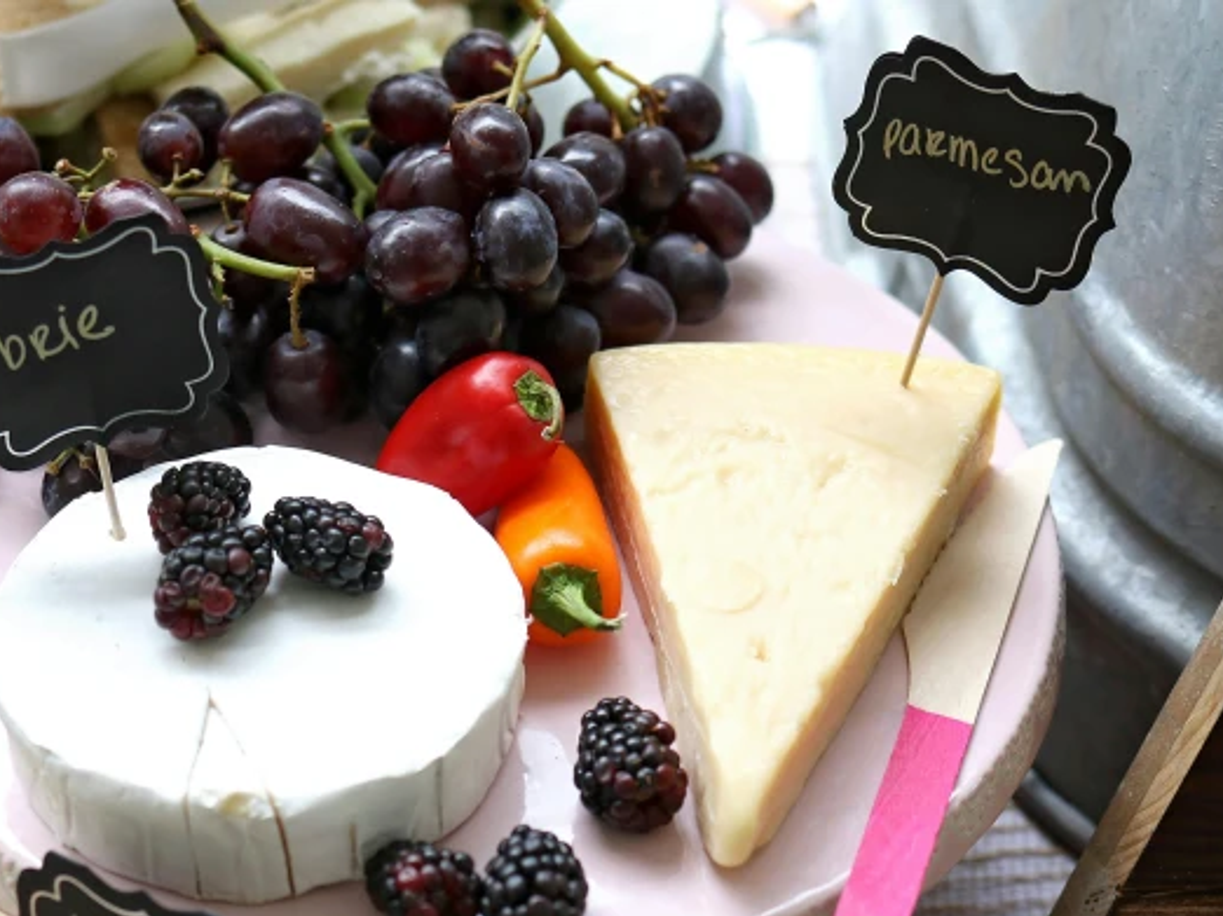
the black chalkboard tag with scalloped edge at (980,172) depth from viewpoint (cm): 65.0
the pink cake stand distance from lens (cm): 61.0
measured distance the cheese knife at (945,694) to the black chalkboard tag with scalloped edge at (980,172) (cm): 12.8
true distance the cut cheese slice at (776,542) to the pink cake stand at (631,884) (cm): 10.0
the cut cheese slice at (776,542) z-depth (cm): 65.5
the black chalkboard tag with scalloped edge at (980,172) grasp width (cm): 7.0
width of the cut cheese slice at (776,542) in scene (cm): 8.1
